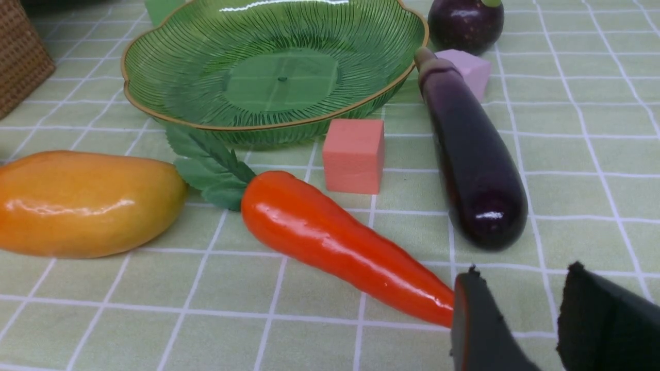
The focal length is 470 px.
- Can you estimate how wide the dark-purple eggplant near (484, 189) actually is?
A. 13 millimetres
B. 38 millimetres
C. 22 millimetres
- B
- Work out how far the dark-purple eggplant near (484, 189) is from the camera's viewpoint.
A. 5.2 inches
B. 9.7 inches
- B
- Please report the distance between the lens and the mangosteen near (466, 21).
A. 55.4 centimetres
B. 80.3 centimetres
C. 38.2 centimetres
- C
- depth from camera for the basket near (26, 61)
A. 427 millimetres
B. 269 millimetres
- A
